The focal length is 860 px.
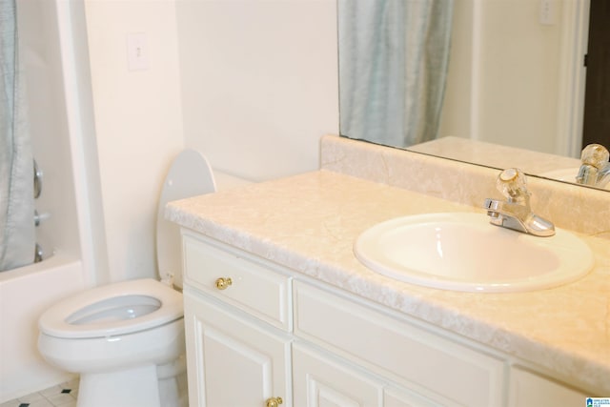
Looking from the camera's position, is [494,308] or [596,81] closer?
[494,308]

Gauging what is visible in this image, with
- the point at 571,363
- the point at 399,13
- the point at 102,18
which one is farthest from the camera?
the point at 102,18

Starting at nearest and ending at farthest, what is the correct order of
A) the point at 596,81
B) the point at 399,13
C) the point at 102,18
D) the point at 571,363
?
the point at 571,363, the point at 596,81, the point at 399,13, the point at 102,18

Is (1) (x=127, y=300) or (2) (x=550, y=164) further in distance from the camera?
(1) (x=127, y=300)

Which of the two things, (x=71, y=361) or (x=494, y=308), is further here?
(x=71, y=361)

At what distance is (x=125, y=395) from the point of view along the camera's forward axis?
241 centimetres

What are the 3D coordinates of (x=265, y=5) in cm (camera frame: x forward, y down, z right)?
(237, -55, -11)

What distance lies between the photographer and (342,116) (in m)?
2.23

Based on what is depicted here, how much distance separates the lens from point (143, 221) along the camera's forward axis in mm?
2783

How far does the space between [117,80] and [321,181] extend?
85cm

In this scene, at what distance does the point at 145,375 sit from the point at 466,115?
1180mm

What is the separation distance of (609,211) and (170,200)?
1429 mm

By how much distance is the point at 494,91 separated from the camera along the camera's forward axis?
1.83m

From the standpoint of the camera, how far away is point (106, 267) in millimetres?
2740

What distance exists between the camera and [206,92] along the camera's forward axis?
2.68 metres

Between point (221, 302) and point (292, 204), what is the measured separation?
0.27 meters

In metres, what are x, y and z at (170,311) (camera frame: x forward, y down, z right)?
(2.38, 0.30, -0.37)

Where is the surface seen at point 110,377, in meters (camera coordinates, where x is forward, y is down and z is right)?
(2.39, 0.49, -0.54)

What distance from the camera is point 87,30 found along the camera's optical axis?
2521mm

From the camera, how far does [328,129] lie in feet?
7.45

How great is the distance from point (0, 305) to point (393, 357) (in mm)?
1597

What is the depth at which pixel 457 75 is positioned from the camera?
1.91m

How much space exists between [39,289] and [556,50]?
1763 mm
